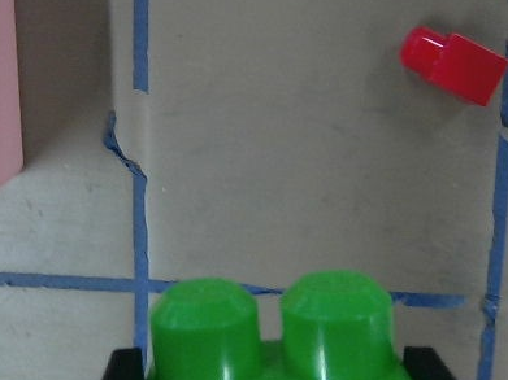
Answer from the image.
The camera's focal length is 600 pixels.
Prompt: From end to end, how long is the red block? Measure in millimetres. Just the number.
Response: 59

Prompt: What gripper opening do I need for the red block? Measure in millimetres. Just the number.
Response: 30

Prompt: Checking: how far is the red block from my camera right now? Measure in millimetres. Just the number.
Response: 349

